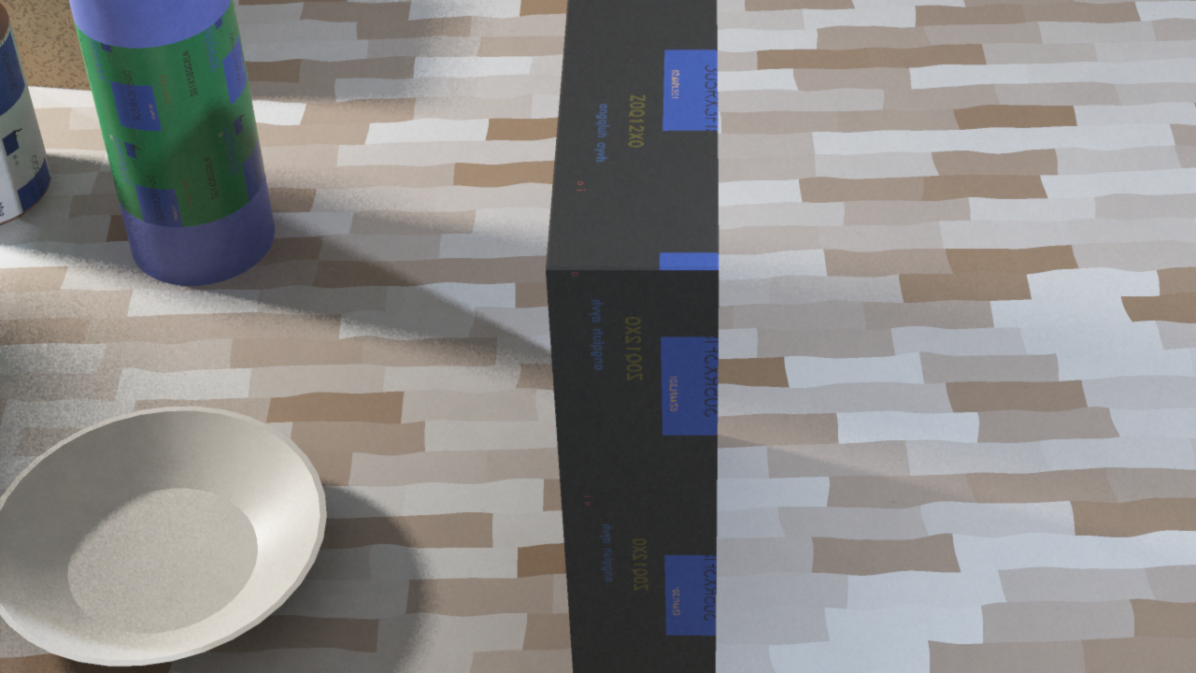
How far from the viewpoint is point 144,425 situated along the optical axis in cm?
98.8

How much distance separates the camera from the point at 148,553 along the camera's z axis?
3.127 feet

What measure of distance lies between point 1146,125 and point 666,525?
1.699 ft

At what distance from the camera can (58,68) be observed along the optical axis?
120.6 cm

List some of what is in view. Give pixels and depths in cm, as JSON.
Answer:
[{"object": "plate", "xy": [157, 536], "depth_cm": 96.1}]

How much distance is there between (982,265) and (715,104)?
381mm

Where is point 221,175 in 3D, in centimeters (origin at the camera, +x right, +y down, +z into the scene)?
(-18.7, -8.0, 104.9)

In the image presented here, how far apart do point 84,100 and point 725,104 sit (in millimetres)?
366

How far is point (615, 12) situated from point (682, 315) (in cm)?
14.5

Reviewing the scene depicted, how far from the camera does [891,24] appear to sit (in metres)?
1.23

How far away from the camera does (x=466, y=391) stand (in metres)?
1.03

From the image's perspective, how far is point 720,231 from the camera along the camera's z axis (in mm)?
1106

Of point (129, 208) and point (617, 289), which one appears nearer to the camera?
point (617, 289)

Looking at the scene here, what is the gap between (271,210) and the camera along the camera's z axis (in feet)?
3.64

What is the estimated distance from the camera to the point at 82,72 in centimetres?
120.5

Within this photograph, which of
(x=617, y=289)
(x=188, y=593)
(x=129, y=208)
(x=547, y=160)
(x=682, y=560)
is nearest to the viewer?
(x=617, y=289)

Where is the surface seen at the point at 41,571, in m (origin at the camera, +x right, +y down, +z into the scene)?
(-0.248, 0.105, 0.940)

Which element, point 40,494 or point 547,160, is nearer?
point 40,494
